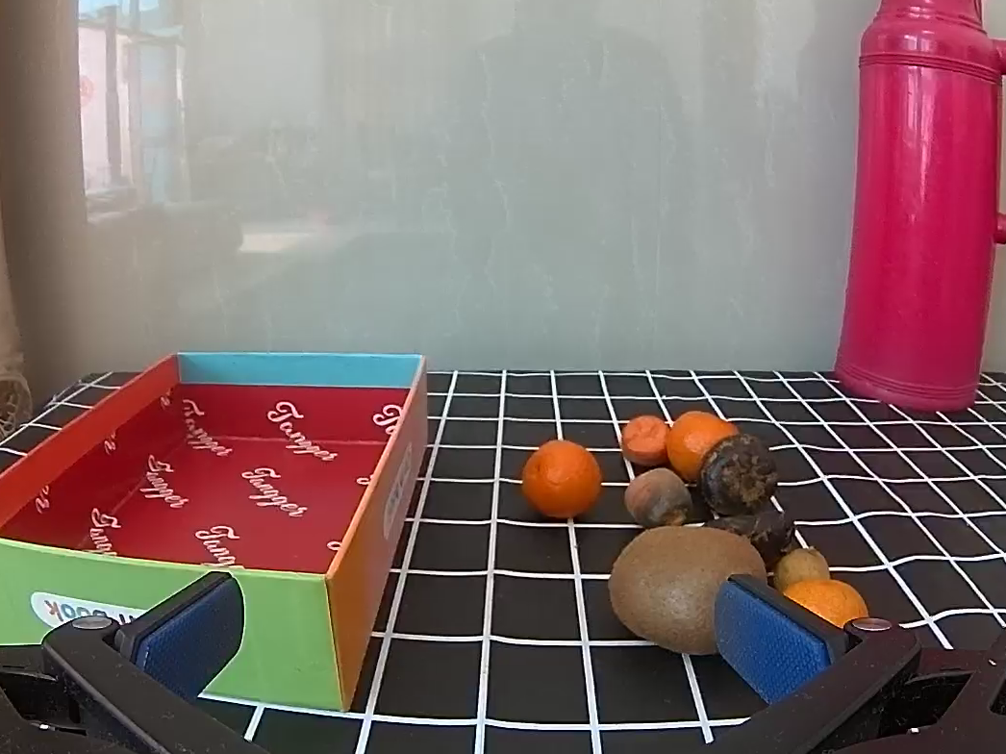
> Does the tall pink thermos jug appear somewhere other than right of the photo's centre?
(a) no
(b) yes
(a)
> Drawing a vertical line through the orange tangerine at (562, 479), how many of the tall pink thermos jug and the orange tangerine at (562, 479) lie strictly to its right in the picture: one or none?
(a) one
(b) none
(a)
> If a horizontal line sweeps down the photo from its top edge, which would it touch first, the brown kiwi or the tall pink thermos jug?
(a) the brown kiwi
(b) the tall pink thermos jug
(b)
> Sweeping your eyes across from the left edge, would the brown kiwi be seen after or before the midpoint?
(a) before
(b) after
(b)
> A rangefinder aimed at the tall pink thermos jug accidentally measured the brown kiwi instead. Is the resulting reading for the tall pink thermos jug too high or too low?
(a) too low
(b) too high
(a)
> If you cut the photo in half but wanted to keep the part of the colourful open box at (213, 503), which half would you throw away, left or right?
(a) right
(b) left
(a)
